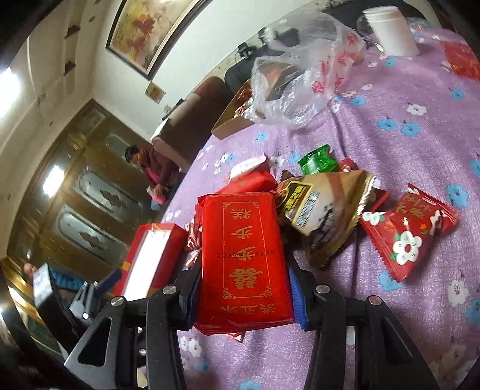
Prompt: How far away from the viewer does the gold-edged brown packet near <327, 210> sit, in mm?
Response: 111mm.

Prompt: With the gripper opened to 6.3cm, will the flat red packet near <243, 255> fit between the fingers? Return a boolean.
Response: True

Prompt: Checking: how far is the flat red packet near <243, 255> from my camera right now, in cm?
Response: 10.0cm.

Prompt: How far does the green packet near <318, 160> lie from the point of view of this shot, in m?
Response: 0.170m.

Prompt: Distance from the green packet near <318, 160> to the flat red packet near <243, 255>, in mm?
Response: 125mm.

